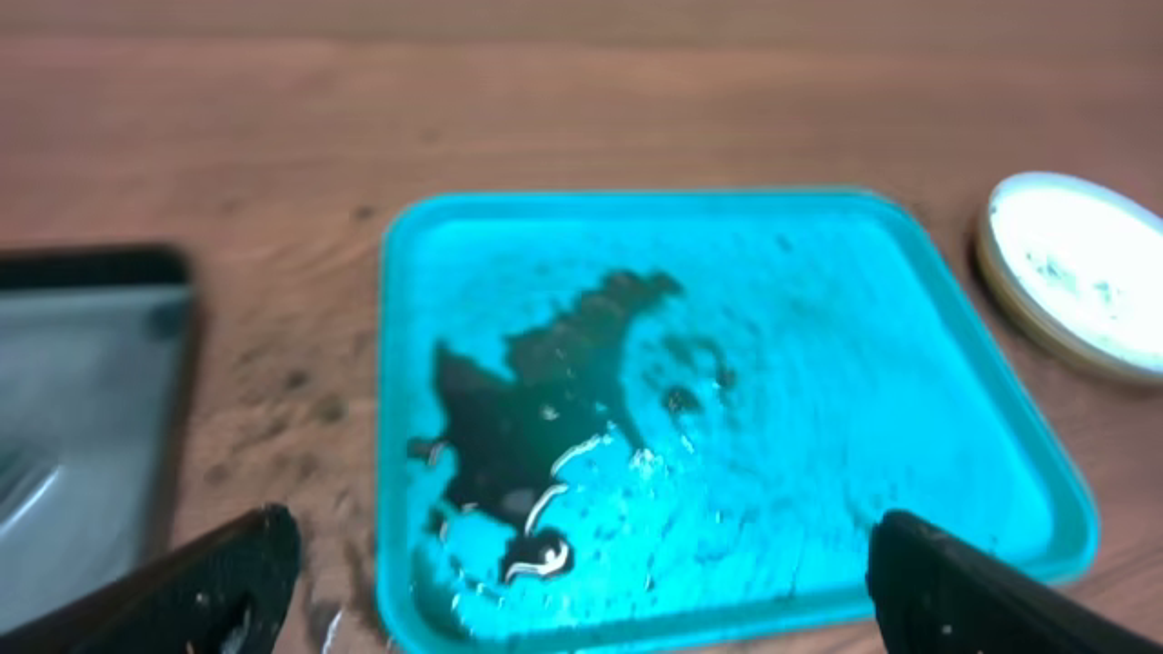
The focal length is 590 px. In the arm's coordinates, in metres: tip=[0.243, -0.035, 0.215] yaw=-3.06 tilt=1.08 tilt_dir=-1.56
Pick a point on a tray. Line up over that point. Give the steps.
Tray: pixel (696, 378)
Where the gripper would land: below the picture
Gap right in the picture ≈ 0.105 m
Gap up in the picture ≈ 0.166 m
Picture right, in the arm's axes = (cos(yaw), sin(yaw)) = (cos(-3.06), sin(-3.06)) = (-0.997, -0.082)
Picture up, in the arm's axes = (-sin(yaw), cos(yaw)) = (0.082, -0.997)
Move = gap right × picture right + gap up × picture up = 0.105 × (-0.997, -0.082) + 0.166 × (0.082, -0.997) = (-0.091, -0.174) m
Goal = tip + move = (0.243, -0.035) + (-0.091, -0.174) = (0.152, -0.209) m
Length of the move = √((-0.091)² + (-0.174)²) = 0.196 m
Already lined up (within 0.02 m)? 0.196 ≥ 0.02, so no
